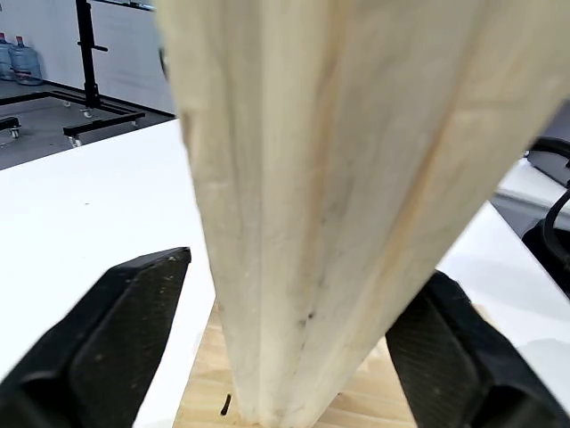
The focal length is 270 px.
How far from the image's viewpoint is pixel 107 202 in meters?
0.31

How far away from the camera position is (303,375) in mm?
82

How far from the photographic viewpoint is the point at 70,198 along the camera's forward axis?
29.9 cm

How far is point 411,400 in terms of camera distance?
0.226ft

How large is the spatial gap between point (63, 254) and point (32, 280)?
0.03 m

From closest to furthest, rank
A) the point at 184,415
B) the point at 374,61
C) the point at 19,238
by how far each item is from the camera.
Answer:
the point at 374,61, the point at 184,415, the point at 19,238

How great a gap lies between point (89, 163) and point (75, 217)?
131 millimetres

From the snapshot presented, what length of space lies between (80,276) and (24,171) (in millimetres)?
208

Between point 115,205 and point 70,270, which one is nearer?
point 70,270

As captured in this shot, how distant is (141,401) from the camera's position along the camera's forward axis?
68 mm

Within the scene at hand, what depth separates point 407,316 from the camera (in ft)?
0.23

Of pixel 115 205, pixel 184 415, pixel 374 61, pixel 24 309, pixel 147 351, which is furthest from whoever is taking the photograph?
pixel 115 205

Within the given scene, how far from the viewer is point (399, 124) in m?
0.04

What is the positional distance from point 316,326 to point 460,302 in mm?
34

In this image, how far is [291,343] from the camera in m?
0.07

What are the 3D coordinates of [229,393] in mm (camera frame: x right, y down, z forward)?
(-30, 88, 149)

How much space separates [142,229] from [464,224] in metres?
0.29

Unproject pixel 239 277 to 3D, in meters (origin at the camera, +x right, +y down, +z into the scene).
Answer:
(-0.011, 0.010, 0.062)

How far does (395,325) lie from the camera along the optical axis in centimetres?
7.7

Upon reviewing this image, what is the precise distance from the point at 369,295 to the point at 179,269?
5.9cm

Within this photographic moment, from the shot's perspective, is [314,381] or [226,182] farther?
[314,381]

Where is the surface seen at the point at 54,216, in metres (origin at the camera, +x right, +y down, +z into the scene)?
(-0.231, -0.018, 0.271)

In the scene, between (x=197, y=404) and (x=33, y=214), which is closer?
(x=197, y=404)
